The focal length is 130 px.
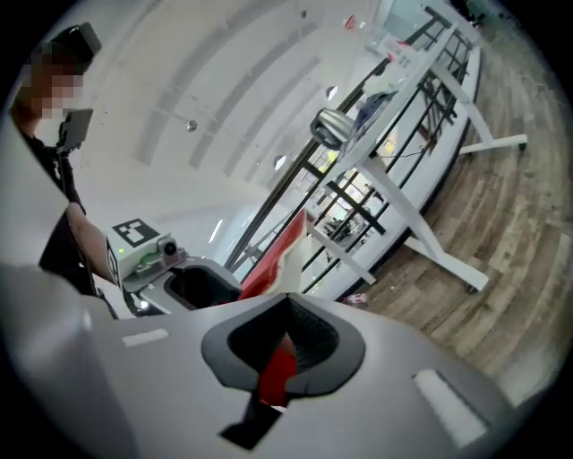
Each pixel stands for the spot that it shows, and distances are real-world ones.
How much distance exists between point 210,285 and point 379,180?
0.561m

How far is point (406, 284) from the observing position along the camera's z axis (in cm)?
60.9

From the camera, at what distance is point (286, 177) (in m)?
0.964

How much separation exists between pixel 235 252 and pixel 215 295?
109.0cm

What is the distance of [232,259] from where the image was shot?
1.206m

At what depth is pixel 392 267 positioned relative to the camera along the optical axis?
783mm

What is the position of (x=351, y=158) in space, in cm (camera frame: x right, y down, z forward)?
(10.9, -12.1, 20.7)

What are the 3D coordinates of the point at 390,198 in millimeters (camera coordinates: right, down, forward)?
(401, -115, 450)

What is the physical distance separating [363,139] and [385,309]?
899 millimetres

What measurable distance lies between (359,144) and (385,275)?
0.957 meters

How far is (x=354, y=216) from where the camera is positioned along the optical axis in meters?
0.982

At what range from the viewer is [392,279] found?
0.725 metres

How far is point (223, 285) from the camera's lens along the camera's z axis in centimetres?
16.0

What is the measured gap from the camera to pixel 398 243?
827 millimetres

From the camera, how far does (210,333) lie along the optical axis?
4.6 cm

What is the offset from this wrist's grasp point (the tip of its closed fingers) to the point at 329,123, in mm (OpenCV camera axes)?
(190, -525, 401)

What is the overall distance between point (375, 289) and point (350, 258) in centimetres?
30.7

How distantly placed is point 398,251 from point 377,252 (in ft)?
0.532

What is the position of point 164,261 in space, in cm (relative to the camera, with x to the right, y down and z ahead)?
(-16.2, 4.4, 13.7)

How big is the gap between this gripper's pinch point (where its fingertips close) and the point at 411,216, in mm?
605
